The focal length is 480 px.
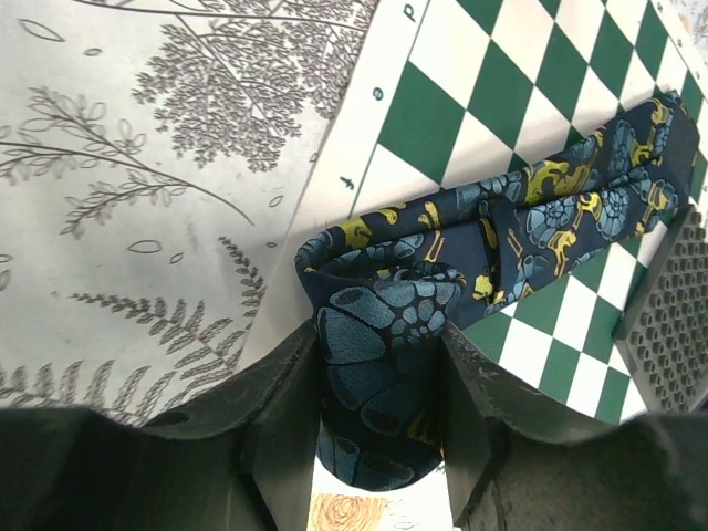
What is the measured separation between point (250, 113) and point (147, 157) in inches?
1.38

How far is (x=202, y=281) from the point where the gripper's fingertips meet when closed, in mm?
57

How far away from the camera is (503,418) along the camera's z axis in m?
0.071

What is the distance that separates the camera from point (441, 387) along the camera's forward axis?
12.2 cm

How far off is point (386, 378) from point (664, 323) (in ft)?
0.954

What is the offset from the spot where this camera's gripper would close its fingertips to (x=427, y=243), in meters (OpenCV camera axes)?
(0.021, -0.029, 0.037)

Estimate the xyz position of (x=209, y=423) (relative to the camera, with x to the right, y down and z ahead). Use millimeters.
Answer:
(-21, 23, 71)

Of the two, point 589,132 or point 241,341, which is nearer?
point 241,341

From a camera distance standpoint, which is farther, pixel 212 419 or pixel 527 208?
pixel 527 208

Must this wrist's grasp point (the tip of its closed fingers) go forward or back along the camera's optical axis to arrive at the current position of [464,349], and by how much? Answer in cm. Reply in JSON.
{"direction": "back", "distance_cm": 3.6}

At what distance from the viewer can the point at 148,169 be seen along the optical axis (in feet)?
0.464

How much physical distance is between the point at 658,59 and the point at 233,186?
302 millimetres

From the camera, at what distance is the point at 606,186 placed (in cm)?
26.2

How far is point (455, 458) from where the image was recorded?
10.1cm

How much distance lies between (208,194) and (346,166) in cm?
5.2

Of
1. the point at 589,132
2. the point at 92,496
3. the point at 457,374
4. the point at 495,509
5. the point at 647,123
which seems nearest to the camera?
the point at 92,496

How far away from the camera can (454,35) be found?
20.0cm

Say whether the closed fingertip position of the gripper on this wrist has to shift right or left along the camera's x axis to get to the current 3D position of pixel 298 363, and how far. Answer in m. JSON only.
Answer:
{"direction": "left", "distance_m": 0.020}

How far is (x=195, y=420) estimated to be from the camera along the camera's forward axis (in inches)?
2.87

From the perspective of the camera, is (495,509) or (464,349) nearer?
(495,509)

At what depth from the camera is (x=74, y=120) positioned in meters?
0.131

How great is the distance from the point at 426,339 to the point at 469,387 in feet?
0.102

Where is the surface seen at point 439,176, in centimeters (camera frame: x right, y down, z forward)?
(3.7, -3.8, 20.2)

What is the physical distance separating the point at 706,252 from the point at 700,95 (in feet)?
0.393

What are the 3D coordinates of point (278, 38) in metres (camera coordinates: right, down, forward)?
(-0.025, -0.075, 0.159)

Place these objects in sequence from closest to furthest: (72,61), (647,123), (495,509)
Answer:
(495,509) → (72,61) → (647,123)

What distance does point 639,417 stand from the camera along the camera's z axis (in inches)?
1.32
